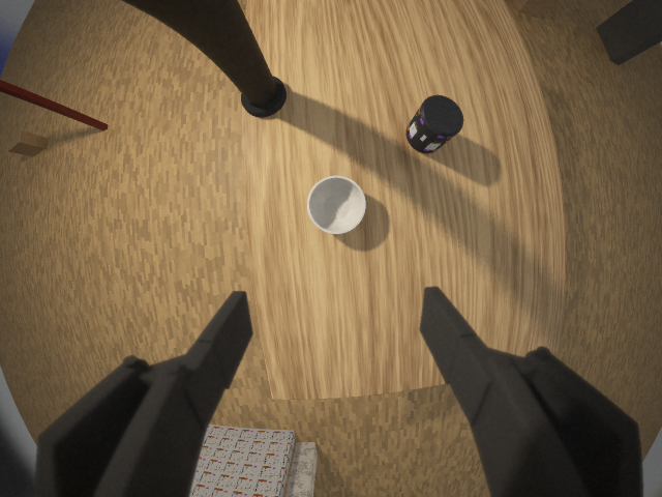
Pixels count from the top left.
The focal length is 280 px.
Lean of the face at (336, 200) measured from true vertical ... 89°
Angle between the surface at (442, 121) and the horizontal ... 0°
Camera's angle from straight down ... 4°
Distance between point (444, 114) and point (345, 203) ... 230 millimetres
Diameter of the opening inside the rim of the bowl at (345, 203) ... 89 millimetres
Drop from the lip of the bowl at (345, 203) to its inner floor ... 46 millimetres
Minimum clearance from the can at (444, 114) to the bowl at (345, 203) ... 135 millimetres
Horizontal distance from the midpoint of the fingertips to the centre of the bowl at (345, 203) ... 78 millimetres
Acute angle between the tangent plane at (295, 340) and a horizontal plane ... 0°
